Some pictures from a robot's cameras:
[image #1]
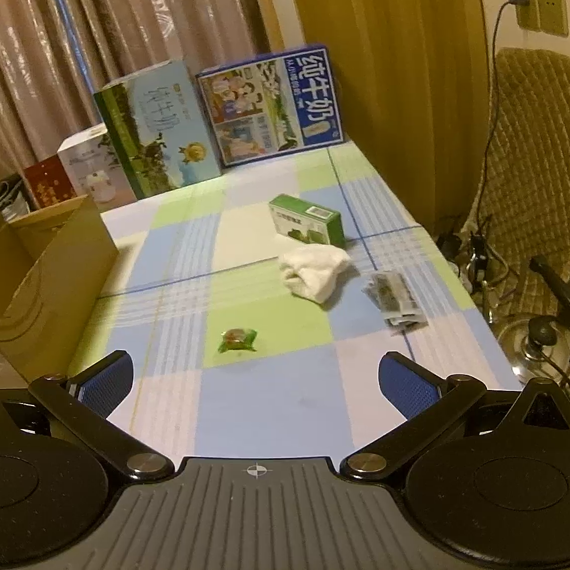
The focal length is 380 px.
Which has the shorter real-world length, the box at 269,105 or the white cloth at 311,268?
The white cloth.
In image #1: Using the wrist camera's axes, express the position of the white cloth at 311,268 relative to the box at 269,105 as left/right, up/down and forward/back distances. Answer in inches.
1.4 inches to the right; 13.6 inches down; 12.6 inches back.
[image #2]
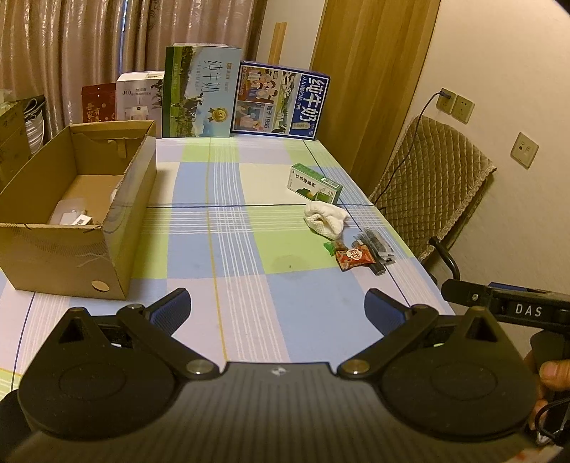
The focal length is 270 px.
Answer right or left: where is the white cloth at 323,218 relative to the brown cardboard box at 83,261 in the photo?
Right.
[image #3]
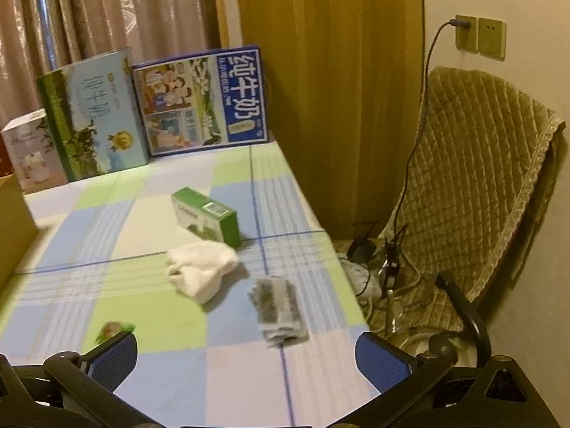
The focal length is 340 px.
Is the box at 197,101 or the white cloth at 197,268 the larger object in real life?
The box.
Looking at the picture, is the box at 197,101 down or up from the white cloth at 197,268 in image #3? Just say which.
Up.
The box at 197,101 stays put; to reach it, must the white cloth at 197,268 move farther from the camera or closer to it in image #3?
Farther.
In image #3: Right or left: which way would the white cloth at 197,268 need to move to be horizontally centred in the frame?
Right.
